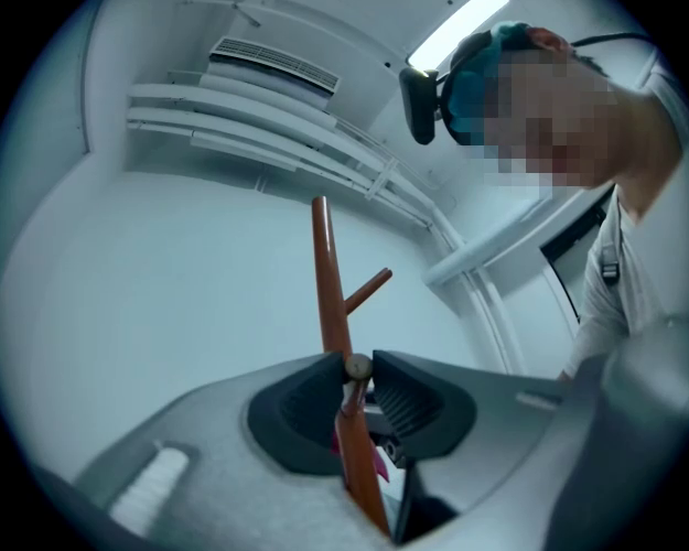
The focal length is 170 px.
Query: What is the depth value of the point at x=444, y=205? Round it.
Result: 189 centimeters
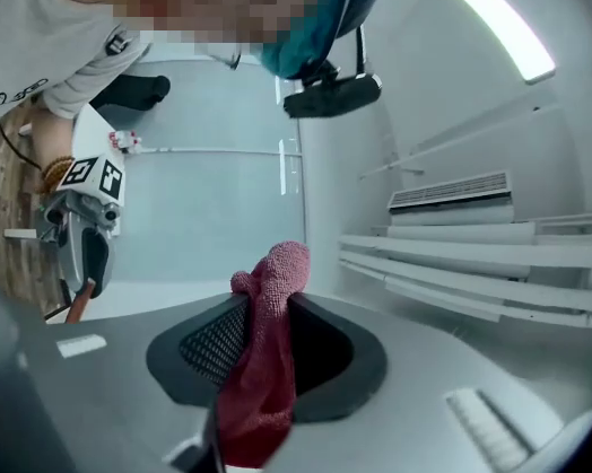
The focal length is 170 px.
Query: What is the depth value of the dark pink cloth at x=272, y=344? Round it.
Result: 9 centimeters
